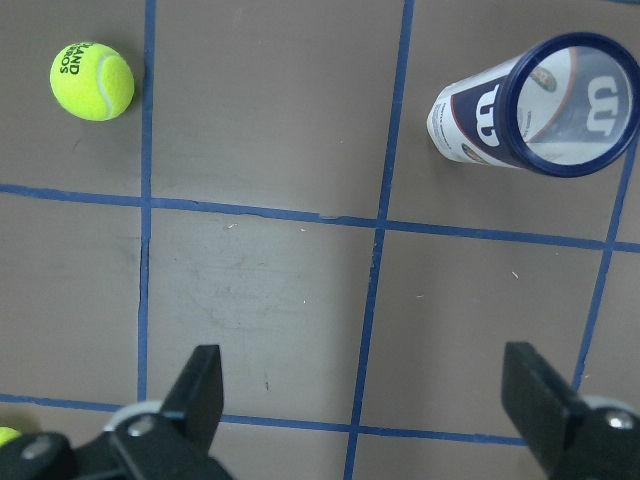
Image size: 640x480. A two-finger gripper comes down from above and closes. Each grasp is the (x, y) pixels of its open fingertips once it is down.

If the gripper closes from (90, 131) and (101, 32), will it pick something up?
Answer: Yes

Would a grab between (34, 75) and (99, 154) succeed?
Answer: No

